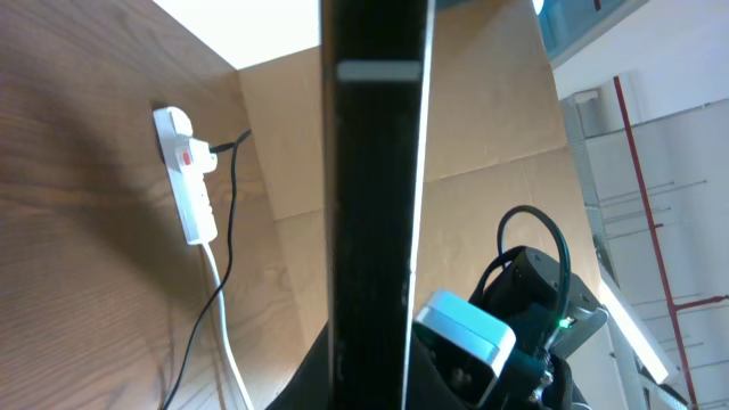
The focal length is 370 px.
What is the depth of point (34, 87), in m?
0.35
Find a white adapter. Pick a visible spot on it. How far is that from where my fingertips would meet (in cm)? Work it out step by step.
Where the fingertips would meet: pixel (363, 336), depth ≈ 9.5 cm
White adapter: pixel (190, 161), depth ≈ 53.0 cm
Forward = object depth - fingertip depth = 53.0 - 9.5 = 43.5 cm
Right of the fingertips ≈ -25.3 cm
Down from the fingertips ≈ -9.7 cm
Straight-line distance = √(forward² + right² + down²) = √(43.5² + (-25.3)² + (-9.7)²) = 51.2 cm
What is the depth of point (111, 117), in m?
0.45
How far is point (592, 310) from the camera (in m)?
0.23
